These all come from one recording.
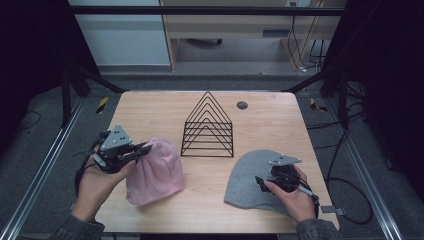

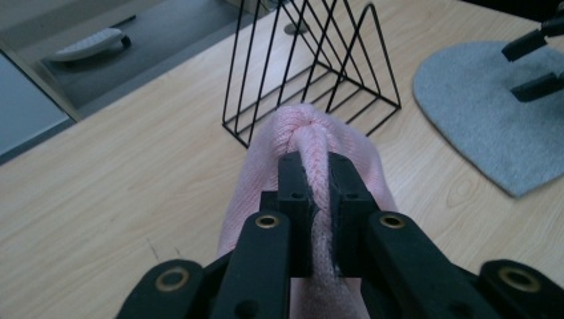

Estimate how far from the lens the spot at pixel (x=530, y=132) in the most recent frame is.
Maybe 33.9 centimetres.
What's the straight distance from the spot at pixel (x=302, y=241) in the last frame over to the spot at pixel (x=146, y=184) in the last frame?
My estimate is 33.8 centimetres.
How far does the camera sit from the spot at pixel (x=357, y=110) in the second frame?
39.8 centimetres from the camera.
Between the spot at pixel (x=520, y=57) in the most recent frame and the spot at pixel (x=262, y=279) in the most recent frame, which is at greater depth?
The spot at pixel (x=520, y=57) in the most recent frame, by depth.
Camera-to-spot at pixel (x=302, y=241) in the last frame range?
Close to 7.9 centimetres.
